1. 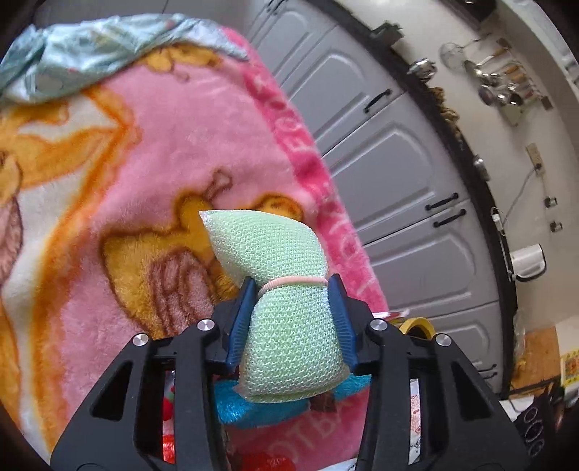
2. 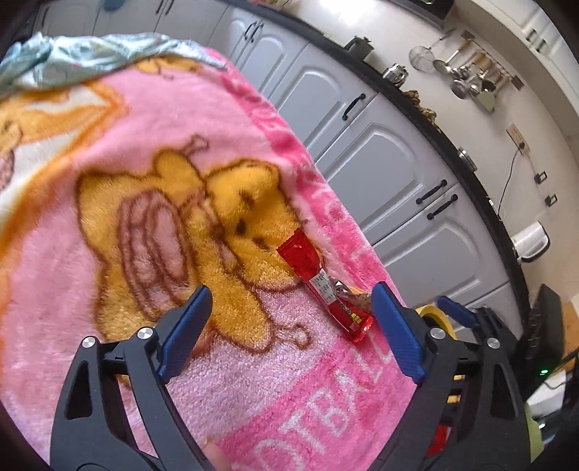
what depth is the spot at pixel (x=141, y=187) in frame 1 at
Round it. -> 16 centimeters.
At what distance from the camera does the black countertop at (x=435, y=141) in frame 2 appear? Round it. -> 54 centimeters.
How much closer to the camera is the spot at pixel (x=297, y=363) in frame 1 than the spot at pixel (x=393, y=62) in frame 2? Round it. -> 85 centimeters.
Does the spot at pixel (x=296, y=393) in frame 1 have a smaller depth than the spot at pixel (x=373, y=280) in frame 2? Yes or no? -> Yes.
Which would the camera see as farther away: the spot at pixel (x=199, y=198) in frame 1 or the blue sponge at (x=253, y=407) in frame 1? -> The spot at pixel (x=199, y=198) in frame 1.
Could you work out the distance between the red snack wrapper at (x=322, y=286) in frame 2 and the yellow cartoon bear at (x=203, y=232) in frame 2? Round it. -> 10 centimeters.
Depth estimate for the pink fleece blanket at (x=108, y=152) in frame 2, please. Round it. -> 14 centimeters.
